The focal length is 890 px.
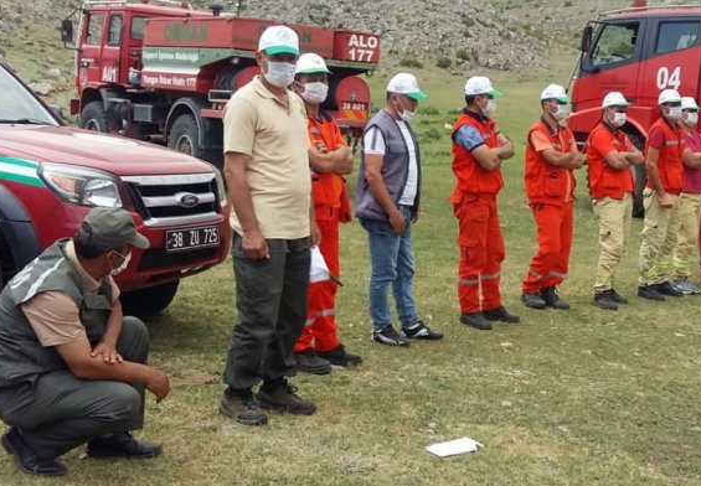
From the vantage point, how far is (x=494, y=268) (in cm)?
664

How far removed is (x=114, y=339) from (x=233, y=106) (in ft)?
4.02

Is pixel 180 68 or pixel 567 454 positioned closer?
pixel 567 454

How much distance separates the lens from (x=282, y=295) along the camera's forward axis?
4524 millimetres

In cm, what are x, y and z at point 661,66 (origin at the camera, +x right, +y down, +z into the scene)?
(429, -243, 1219)

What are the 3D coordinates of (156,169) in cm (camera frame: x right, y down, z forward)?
(-114, -43, 528)

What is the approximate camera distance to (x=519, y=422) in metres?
4.64

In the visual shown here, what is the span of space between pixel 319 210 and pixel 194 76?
7.71 m

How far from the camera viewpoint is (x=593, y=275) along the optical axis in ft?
29.0

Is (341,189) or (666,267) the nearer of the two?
(341,189)

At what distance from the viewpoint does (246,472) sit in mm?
3839

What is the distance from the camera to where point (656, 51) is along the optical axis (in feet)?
40.4

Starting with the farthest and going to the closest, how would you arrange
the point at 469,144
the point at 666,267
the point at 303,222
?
the point at 666,267 → the point at 469,144 → the point at 303,222

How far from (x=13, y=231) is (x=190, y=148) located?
809cm

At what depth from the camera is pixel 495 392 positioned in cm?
514

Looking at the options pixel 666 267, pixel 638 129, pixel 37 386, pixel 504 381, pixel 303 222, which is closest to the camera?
pixel 37 386

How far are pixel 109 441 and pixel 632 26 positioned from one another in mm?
10856

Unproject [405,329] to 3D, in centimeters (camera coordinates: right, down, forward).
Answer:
(38, 60, 621)

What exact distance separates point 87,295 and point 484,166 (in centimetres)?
337

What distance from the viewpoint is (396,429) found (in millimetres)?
4438

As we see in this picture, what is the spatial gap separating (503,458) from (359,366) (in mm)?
1554

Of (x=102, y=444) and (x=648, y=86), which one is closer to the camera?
(x=102, y=444)

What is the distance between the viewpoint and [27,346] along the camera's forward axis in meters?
3.62
